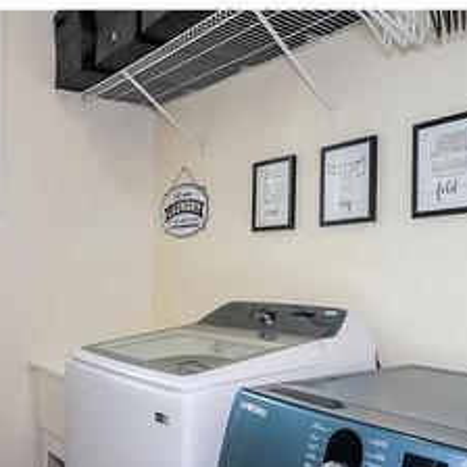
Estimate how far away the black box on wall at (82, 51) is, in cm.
235.0
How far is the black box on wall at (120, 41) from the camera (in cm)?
207.8
